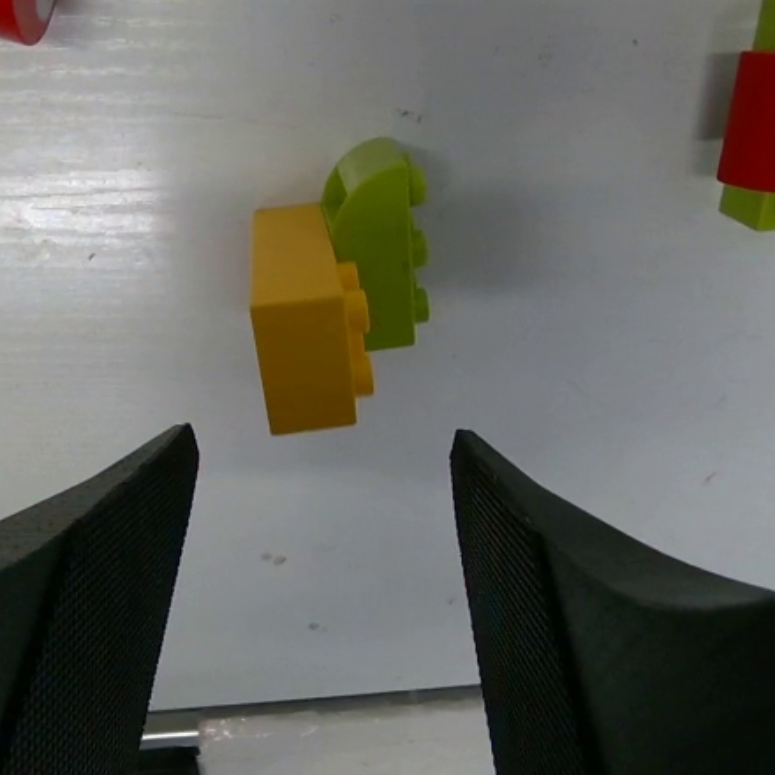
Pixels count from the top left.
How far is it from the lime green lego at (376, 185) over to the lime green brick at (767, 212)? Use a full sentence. Between the lime green lego at (376, 185) and the lime green brick at (767, 212), the distance is 109mm.
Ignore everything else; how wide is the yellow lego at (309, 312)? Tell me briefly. The yellow lego at (309, 312) is approximately 24mm in width.
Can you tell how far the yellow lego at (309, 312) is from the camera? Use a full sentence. The range from the camera to the yellow lego at (309, 312) is 136mm.
